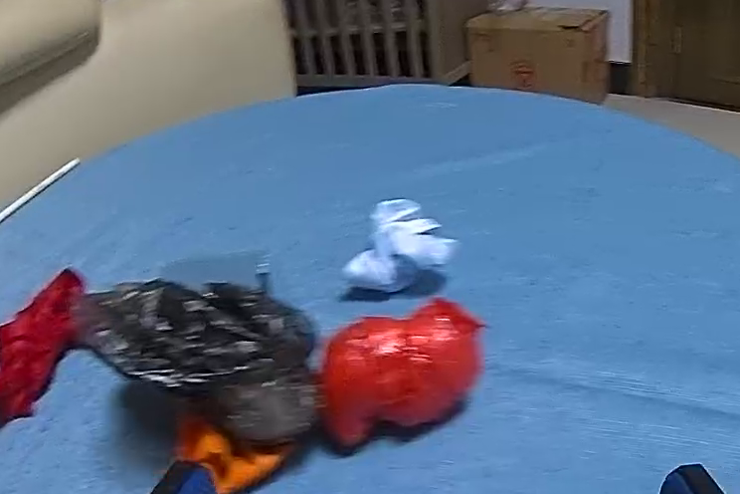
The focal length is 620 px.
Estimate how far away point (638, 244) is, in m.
0.372
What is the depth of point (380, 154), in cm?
53.1
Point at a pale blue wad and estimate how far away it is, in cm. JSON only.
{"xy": [397, 250], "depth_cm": 33.8}
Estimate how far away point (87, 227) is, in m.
0.489
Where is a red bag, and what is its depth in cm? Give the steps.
Pixel: (403, 371)
Endpoints: (320, 394), (482, 347)
Size in the image = √((482 - 320)² + (394 - 347)²) = 169 px
Real size ≈ 7.0 cm
Depth = focal length × real size / size in the image = 620 × 7.0 / 169 = 25.7 cm
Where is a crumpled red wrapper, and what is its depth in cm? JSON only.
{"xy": [28, 345], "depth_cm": 30.3}
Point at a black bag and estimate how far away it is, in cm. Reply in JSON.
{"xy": [203, 342], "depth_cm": 22.2}
